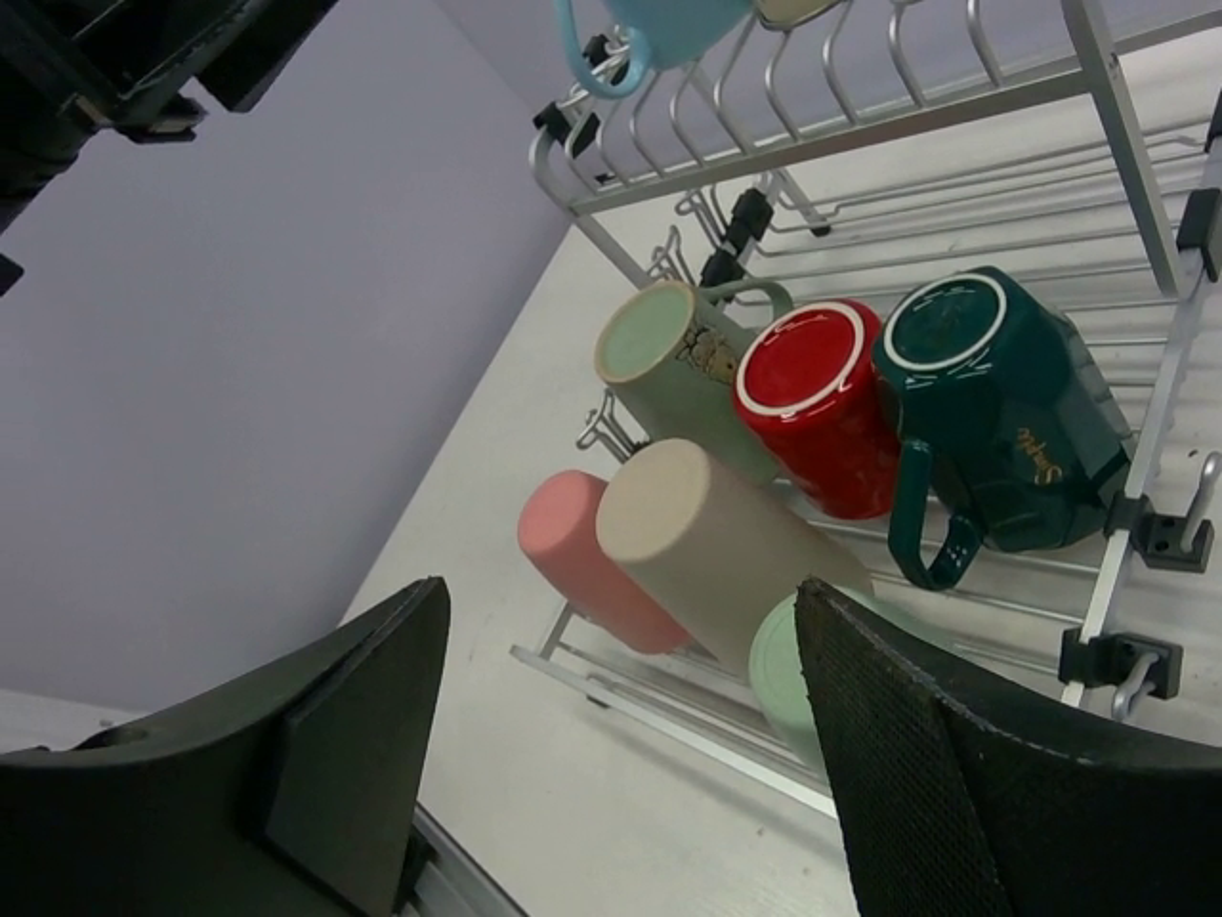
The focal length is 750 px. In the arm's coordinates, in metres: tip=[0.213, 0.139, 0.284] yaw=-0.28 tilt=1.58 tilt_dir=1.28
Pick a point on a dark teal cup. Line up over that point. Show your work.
Dark teal cup: at (1003, 411)
Going straight down, the gripper lands at: (1054, 840)
Error right in the picture ≈ 0.061 m, after correcting for the viewing angle (in raw pixels, the point is left of the landing spot)
Error up in the picture ≈ 0.107 m
Picture right, in the arm's axes = (cos(yaw), sin(yaw)) = (cos(-0.28), sin(-0.28)) = (0.961, -0.276)
Picture up, in the arm's axes = (-sin(yaw), cos(yaw)) = (0.276, 0.961)
Move = error right × picture right + error up × picture up = 0.061 × (0.961, -0.276) + 0.107 × (0.276, 0.961) = (0.088, 0.086) m
Target = tip + move = (0.213, 0.139) + (0.088, 0.086) = (0.301, 0.225) m
Length of the move = √(0.088² + 0.086²) = 0.123 m
Lined up before moving (within 0.02 m)? 0.123 ≥ 0.02, so no
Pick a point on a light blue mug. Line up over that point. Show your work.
Light blue mug: at (673, 33)
Going straight down, the gripper lands at: (1054, 840)
Error right in the picture ≈ 0.013 m, after correcting for the viewing angle (in raw pixels, the point is left of the landing spot)
Error up in the picture ≈ 0.299 m
Picture right, in the arm's axes = (cos(yaw), sin(yaw)) = (cos(-0.28), sin(-0.28)) = (0.961, -0.276)
Picture up, in the arm's axes = (-sin(yaw), cos(yaw)) = (0.276, 0.961)
Move = error right × picture right + error up × picture up = 0.013 × (0.961, -0.276) + 0.299 × (0.276, 0.961) = (0.095, 0.284) m
Target = tip + move = (0.213, 0.139) + (0.095, 0.284) = (0.308, 0.423) m
Length of the move = √(0.095² + 0.284²) = 0.299 m
Lined up before moving (within 0.02 m)? 0.299 ≥ 0.02, so no
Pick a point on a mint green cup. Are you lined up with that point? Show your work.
Mint green cup: at (669, 352)
Going straight down, the gripper lands at: (1054, 840)
Error right in the picture ≈ -0.072 m
Error up in the picture ≈ 0.225 m
Picture right, in the arm's axes = (cos(yaw), sin(yaw)) = (cos(-0.28), sin(-0.28)) = (0.961, -0.276)
Picture up, in the arm's axes = (-sin(yaw), cos(yaw)) = (0.276, 0.961)
Move = error right × picture right + error up × picture up = -0.072 × (0.961, -0.276) + 0.225 × (0.276, 0.961) = (-0.007, 0.236) m
Target = tip + move = (0.213, 0.139) + (-0.007, 0.236) = (0.206, 0.375) m
Length of the move = √((-0.007)² + 0.236²) = 0.236 m
Lined up (within 0.02 m)? 0.236 ≥ 0.02, so no
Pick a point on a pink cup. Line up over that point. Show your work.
Pink cup: at (558, 543)
Going straight down, the gripper lands at: (1054, 840)
Error right in the picture ≈ -0.149 m
Error up in the picture ≈ 0.137 m
Picture right, in the arm's axes = (cos(yaw), sin(yaw)) = (cos(-0.28), sin(-0.28)) = (0.961, -0.276)
Picture up, in the arm's axes = (-sin(yaw), cos(yaw)) = (0.276, 0.961)
Move = error right × picture right + error up × picture up = -0.149 × (0.961, -0.276) + 0.137 × (0.276, 0.961) = (-0.105, 0.173) m
Target = tip + move = (0.213, 0.139) + (-0.105, 0.173) = (0.108, 0.312) m
Length of the move = √((-0.105)² + 0.173²) = 0.202 m
Lined up before moving (within 0.02 m)? 0.202 ≥ 0.02, so no
